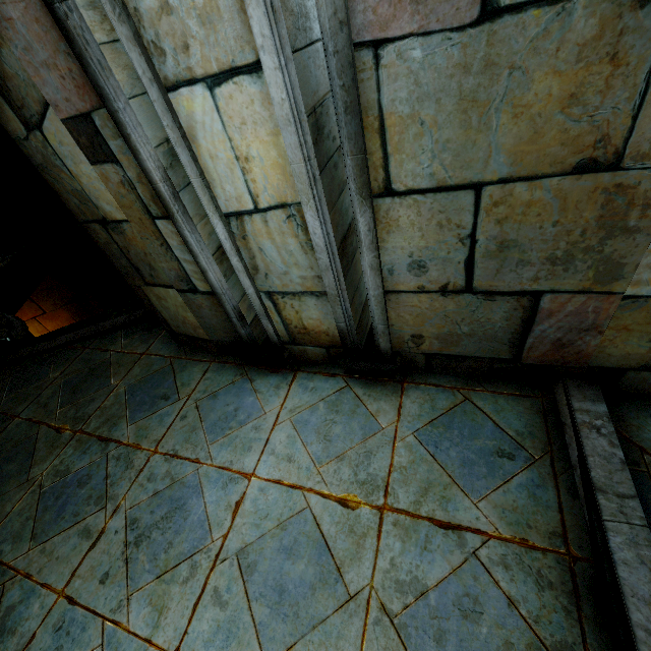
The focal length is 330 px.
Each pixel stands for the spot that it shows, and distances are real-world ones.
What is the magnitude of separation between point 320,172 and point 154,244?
4.79 feet

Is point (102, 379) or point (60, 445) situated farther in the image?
point (102, 379)

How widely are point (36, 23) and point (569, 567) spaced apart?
12.2 feet

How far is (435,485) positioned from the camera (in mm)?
2010

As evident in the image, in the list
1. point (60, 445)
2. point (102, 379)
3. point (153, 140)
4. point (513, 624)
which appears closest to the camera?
point (513, 624)

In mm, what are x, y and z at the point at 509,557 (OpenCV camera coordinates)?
(954, 1207, 1690)

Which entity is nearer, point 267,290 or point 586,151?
point 586,151

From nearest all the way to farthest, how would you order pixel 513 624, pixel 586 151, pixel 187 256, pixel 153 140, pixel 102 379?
pixel 586 151, pixel 513 624, pixel 153 140, pixel 187 256, pixel 102 379

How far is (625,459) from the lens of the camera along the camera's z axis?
1.89 m

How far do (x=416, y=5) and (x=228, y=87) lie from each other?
2.82 feet

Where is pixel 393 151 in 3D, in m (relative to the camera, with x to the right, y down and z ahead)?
(0.32, -0.81, 1.52)

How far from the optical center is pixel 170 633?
5.85ft

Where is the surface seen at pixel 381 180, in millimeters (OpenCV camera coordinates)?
(282, -725, 1627)

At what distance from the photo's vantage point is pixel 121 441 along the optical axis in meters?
2.80

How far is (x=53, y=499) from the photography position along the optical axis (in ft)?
8.34

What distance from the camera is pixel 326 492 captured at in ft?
6.97

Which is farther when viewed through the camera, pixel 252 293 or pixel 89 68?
pixel 252 293

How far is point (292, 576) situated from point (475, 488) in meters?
1.18

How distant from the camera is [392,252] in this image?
1.91 m

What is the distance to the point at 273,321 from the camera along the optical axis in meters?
2.69

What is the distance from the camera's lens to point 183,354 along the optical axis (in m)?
3.44

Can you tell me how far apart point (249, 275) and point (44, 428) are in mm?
2655

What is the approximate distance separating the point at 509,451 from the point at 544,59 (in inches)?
78.6
